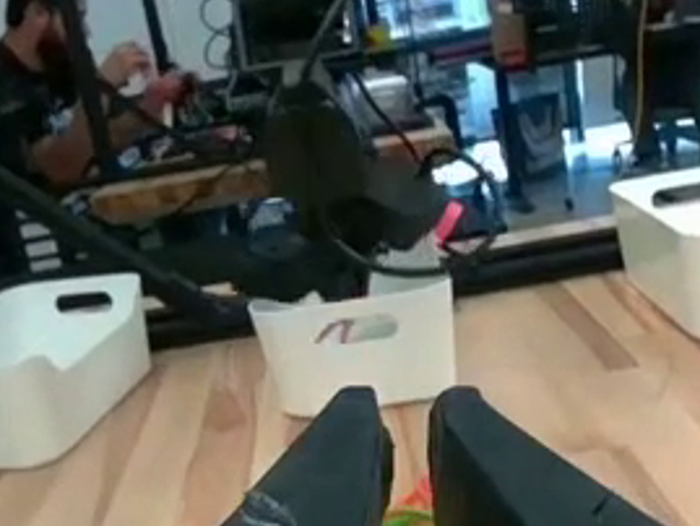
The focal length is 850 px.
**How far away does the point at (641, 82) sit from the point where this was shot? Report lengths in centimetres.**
355.0 cm

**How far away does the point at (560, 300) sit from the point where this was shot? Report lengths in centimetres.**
72.1 cm

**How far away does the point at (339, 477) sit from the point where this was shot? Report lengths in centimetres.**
7.8 cm

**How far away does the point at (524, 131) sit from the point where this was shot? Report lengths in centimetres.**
374.7 cm

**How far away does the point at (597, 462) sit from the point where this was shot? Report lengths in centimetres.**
46.7 cm

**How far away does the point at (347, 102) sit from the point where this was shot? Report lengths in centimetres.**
49.9 cm

